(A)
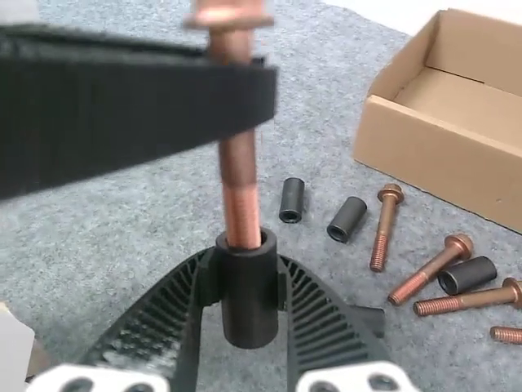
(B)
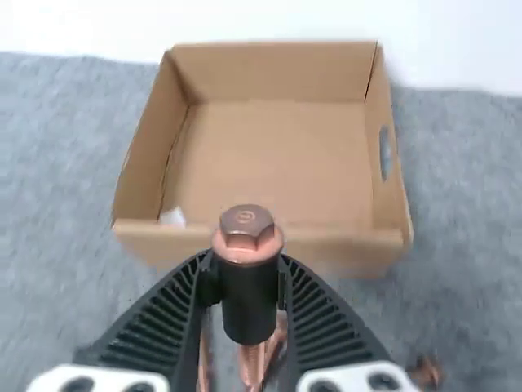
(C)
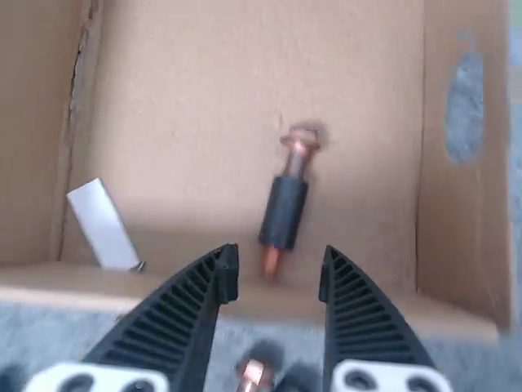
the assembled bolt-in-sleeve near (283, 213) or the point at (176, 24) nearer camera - The assembled bolt-in-sleeve near (283, 213)
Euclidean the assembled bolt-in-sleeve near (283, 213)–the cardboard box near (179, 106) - 8.1 cm
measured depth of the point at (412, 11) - 20.4 cm
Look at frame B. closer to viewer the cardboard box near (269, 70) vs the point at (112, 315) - The point at (112, 315)
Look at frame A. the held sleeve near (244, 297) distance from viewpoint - 12.0 cm
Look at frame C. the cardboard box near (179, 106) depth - 19.7 cm
